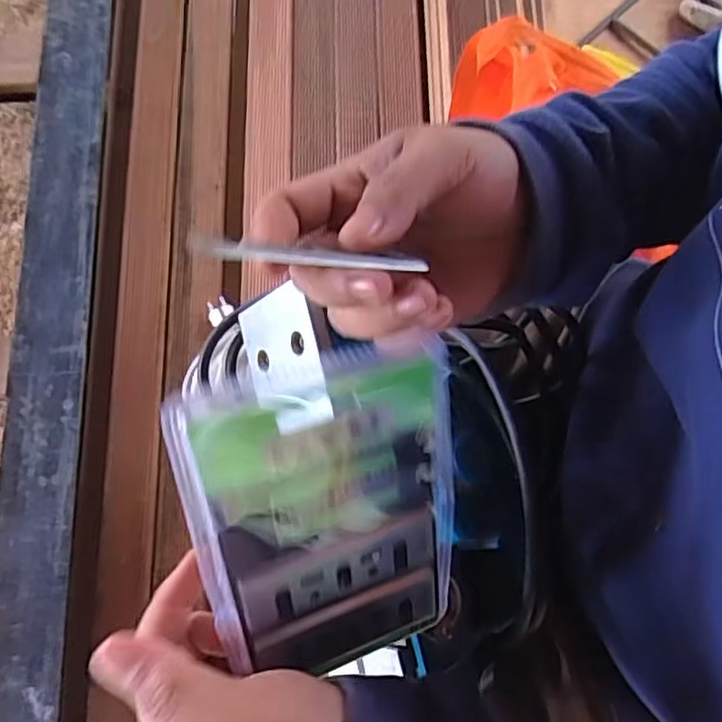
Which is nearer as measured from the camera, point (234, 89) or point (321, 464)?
point (321, 464)

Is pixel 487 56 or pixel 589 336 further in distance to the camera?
pixel 487 56

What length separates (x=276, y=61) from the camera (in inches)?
47.14

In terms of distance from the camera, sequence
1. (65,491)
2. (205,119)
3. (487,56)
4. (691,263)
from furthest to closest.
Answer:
1. (205,119)
2. (65,491)
3. (487,56)
4. (691,263)

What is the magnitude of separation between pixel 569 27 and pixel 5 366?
32.57 inches

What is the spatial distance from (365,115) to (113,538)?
829 millimetres

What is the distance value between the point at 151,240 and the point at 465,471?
836 millimetres

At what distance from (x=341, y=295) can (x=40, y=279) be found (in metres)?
0.86

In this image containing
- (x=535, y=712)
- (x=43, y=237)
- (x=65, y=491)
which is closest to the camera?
(x=535, y=712)

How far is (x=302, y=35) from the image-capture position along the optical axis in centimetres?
122.4

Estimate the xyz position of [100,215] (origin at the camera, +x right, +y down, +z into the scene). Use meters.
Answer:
(-0.378, -0.211, 1.012)

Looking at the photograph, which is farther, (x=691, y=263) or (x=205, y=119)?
(x=205, y=119)

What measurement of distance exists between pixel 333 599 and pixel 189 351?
30.07 inches

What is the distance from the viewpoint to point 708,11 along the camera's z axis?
740 millimetres

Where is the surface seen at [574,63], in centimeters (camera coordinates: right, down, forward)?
(19.5, -27.0, 60.2)

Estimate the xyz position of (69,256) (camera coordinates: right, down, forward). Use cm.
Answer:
(-41.1, -14.6, 98.2)

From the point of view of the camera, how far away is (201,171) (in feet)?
3.50

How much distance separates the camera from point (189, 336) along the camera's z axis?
996 millimetres

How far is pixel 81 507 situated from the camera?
89.1 cm

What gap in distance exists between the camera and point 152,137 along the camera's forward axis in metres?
1.07

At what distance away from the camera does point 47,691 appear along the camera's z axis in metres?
0.80

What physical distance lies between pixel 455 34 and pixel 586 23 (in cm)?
35.1

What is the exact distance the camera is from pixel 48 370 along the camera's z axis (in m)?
0.92
